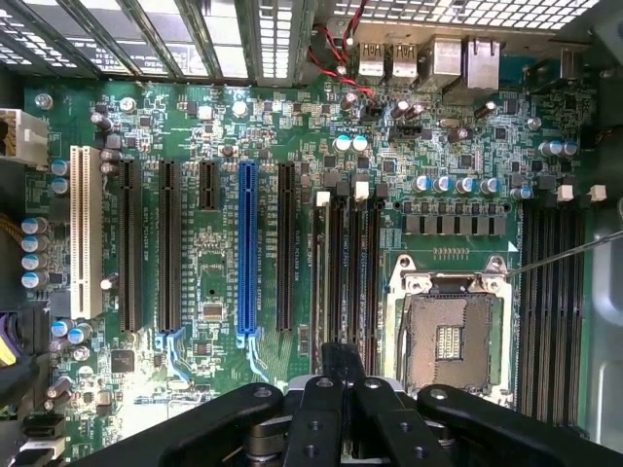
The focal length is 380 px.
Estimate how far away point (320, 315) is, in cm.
21.3
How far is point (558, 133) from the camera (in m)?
0.225
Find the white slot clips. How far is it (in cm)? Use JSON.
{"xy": [321, 199], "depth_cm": 19.7}
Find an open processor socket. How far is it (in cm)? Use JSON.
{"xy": [453, 336], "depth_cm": 22.1}
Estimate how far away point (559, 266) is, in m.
0.224
